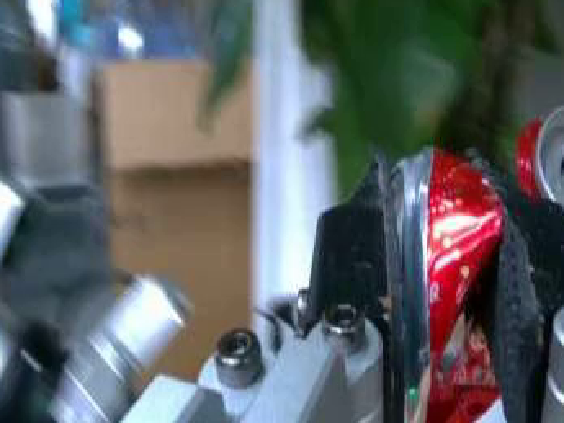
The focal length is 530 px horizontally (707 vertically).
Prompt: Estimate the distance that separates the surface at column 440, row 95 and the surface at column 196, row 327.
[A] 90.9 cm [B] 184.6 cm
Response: [A] 90.9 cm

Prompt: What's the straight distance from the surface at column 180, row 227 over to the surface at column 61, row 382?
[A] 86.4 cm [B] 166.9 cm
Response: [A] 86.4 cm

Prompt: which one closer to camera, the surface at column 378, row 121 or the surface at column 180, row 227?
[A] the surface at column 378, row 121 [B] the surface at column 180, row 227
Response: [A] the surface at column 378, row 121

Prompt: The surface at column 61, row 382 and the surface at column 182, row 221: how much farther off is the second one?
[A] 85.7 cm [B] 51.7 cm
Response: [A] 85.7 cm

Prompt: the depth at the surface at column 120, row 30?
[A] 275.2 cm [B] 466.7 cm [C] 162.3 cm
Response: [C] 162.3 cm

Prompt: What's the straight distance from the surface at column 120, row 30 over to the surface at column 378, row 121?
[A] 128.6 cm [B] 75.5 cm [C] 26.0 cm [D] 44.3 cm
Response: [A] 128.6 cm

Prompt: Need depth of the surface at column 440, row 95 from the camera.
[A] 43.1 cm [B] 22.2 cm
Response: [A] 43.1 cm

